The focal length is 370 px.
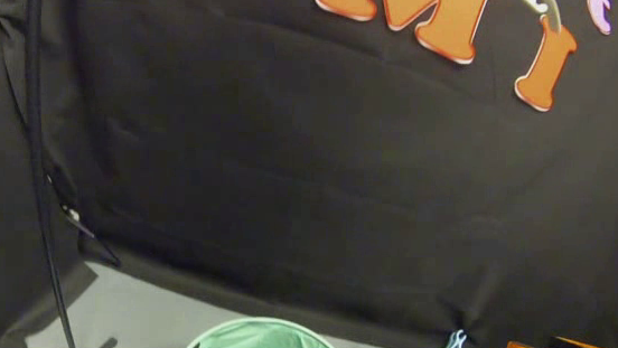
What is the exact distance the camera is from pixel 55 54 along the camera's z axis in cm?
62.7

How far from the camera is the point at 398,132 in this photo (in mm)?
733

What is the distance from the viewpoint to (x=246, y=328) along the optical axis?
57.2cm

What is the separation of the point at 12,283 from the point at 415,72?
116.2 cm

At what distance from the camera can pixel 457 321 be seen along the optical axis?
113.6 centimetres

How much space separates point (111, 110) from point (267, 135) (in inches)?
13.92

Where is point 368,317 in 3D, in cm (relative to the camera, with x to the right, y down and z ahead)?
(23.0, 52.1, 111.5)

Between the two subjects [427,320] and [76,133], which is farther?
[427,320]

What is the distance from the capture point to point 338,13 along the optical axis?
59.6 cm

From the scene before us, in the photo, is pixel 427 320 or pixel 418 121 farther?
pixel 427 320

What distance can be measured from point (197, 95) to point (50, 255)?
0.448m

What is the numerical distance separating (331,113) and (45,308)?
993 mm

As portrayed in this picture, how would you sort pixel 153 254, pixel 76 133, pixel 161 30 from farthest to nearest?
pixel 153 254 → pixel 76 133 → pixel 161 30

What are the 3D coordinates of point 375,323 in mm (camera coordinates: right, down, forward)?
(271, 575, 1167)

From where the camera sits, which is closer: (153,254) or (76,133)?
(76,133)

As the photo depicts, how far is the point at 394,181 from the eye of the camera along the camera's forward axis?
80.1 cm

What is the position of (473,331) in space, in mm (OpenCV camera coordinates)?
(665, 590, 1123)

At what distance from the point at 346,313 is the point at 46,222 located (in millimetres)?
975

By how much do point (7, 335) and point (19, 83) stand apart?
795 millimetres

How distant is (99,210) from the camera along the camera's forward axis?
34.22 inches

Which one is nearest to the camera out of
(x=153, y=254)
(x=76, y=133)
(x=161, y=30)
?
(x=161, y=30)

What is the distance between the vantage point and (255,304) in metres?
1.040

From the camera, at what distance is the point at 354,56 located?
0.642 m
